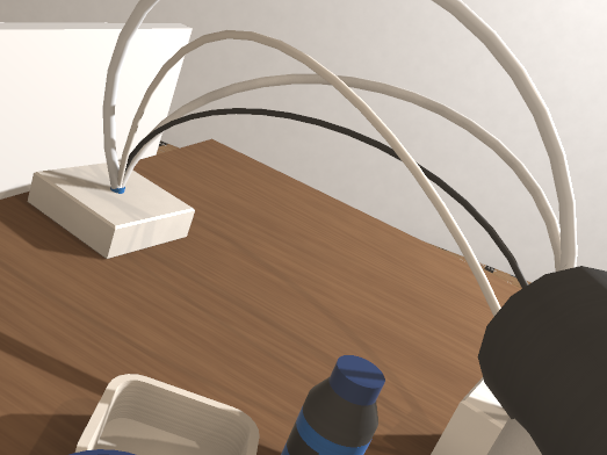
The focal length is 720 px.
Input: Tell me the distance from the camera to the point at [297, 439]. No need to be exact.
Output: The distance between the lens and the point at [297, 439] is 17 inches.
Input: Tell me the distance from the camera to the point at [62, 414]. No need to be exact.
Output: The distance between the lens and the point at [62, 414] is 17 inches.
Input: Tell me the distance from the camera to the bottle at [330, 437]. No need to be exact.
Output: The distance between the lens and the bottle at [330, 437] is 16 inches.
Input: Tell me the distance from the camera to the point at [371, 395]. No need to be exact.
Output: The distance between the lens and the point at [371, 395] is 16 inches.
Input: Tell me the distance from the camera to the point at [394, 402]. No need to be exact.
Output: The distance between the lens and the point at [394, 402] is 23 inches.
Input: Tell me the distance from the camera to the point at [475, 432]. No need to be exact.
Output: The distance between the lens and the point at [475, 432] is 20 inches.
Input: Which is the more distant of the point at [497, 287] and the point at [208, 390]?
Output: Ranking the point at [497, 287] and the point at [208, 390] by depth, the farther comes out as the point at [497, 287].
